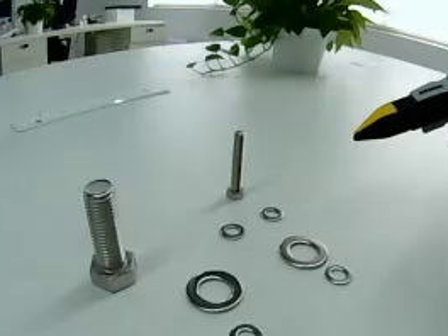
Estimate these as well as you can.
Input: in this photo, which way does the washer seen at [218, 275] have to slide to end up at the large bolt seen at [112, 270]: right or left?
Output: left
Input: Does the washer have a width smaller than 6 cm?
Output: Yep.
